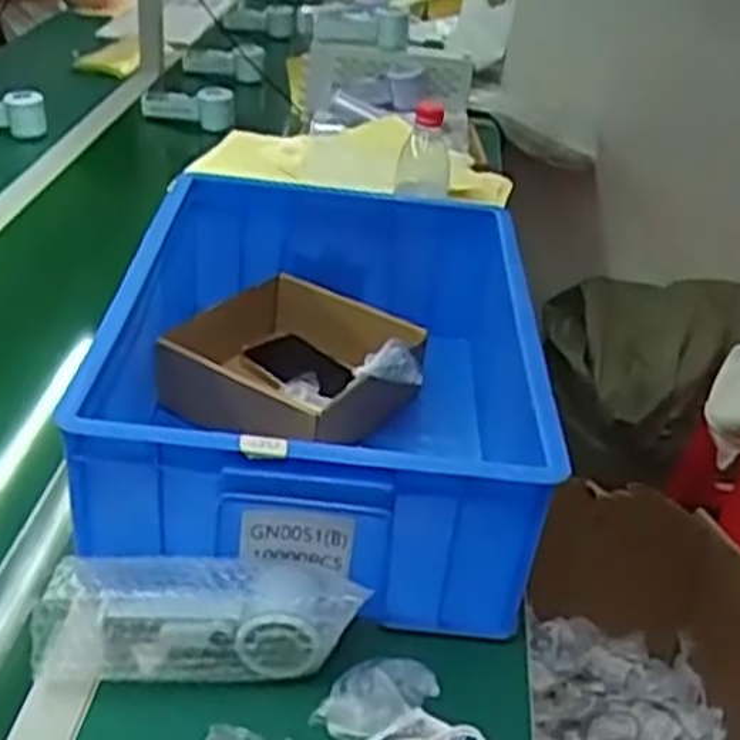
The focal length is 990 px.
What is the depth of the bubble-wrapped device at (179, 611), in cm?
68.9
